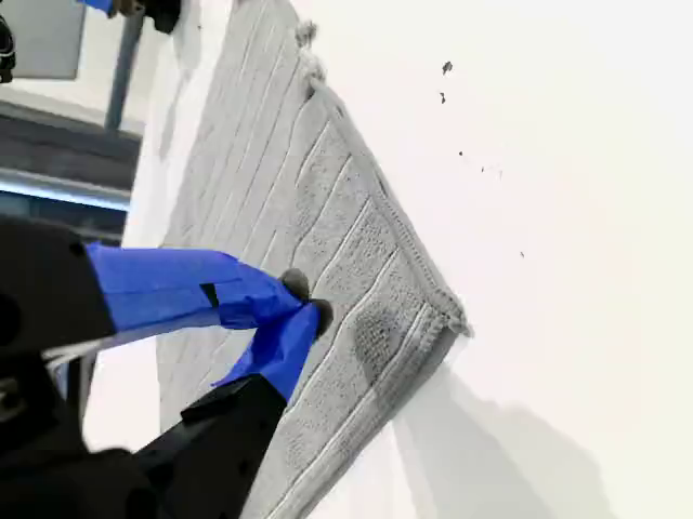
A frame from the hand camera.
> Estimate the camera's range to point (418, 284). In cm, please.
14.5
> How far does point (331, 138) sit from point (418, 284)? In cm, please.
8.9
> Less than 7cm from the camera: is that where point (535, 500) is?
No
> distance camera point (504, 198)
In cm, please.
12.4
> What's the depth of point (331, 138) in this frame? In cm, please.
20.7
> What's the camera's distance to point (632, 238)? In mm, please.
96
